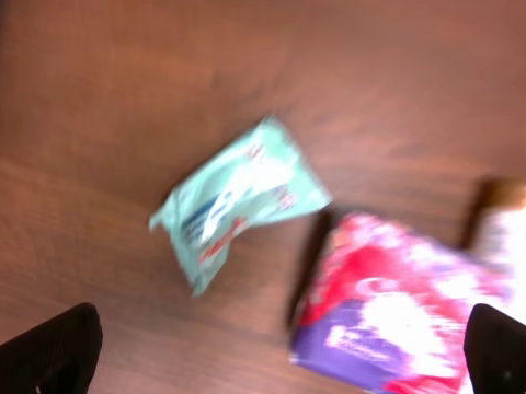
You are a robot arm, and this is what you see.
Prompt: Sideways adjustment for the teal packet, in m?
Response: left by 0.015 m

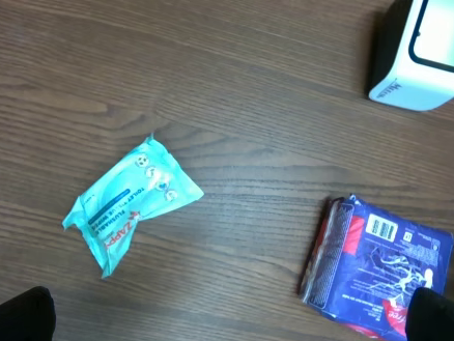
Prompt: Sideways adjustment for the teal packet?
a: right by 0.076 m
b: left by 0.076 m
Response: b

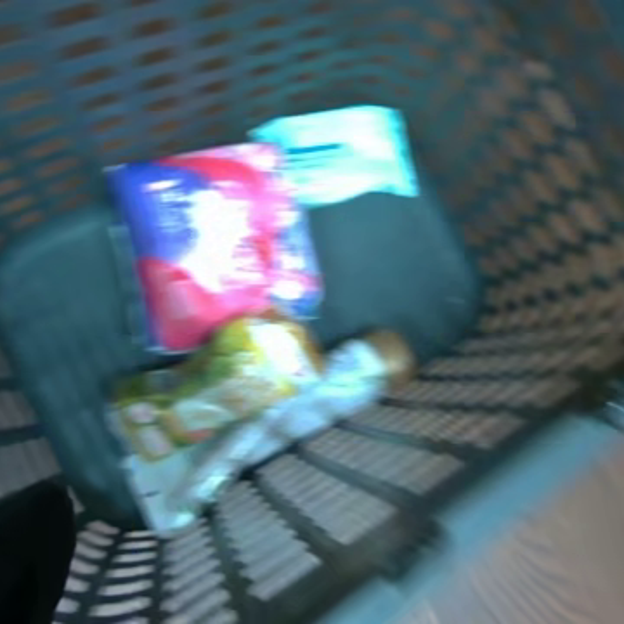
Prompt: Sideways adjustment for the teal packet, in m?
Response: left by 0.009 m

